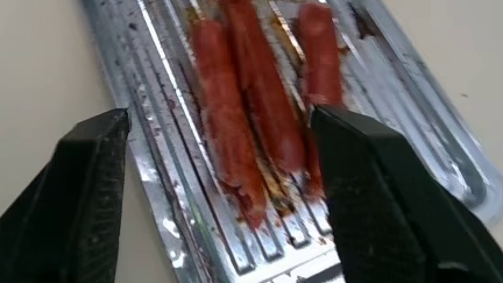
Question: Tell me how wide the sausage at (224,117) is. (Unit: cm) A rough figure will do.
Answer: about 2 cm

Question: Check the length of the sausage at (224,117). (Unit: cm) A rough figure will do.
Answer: about 9 cm

